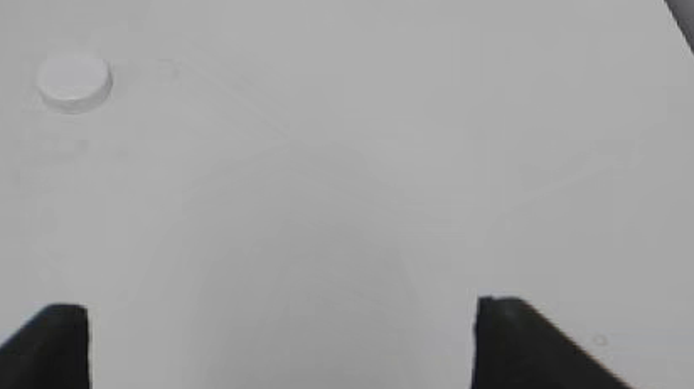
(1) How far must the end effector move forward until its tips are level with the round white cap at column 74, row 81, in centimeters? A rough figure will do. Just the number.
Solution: 32
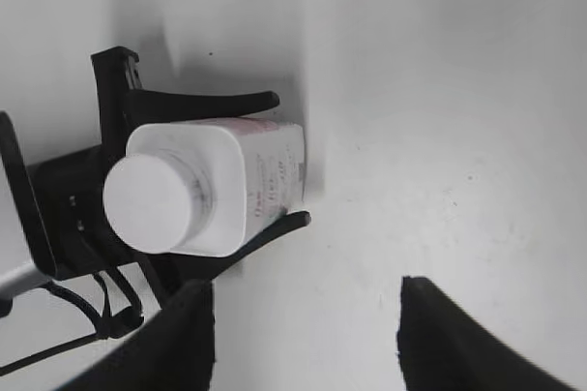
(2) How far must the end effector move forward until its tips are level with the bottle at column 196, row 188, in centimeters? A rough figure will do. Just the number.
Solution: 6
